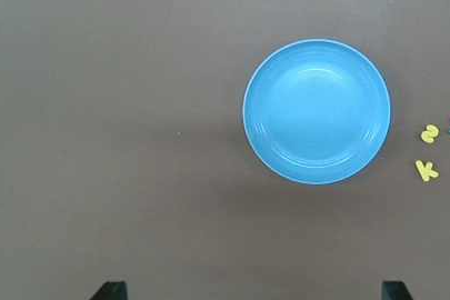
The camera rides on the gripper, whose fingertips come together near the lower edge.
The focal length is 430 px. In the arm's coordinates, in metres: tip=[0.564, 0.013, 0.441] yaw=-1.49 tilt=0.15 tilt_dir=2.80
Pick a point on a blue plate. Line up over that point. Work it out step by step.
Blue plate: pixel (316, 103)
Where the gripper would land: (294, 103)
Offset right in the picture ≈ 0.029 m
Offset up in the picture ≈ -0.002 m
Picture right, in the arm's axes = (cos(yaw), sin(yaw)) = (cos(-1.49), sin(-1.49)) = (0.081, -0.997)
Picture up, in the arm's axes = (-sin(yaw), cos(yaw)) = (0.997, 0.081)
Move = offset right · picture right + offset up · picture up = 0.029 · (0.081, -0.997) + (-0.002) · (0.997, 0.081) = (0.000, -0.029) m
New position = tip + move = (0.564, 0.013) + (0.000, -0.029) = (0.564, -0.016) m
Distance to move = √(0.000² + (-0.029)²) = 0.029 m
Lined up to begin with (within 0.02 m)? 0.029 ≥ 0.02, so no
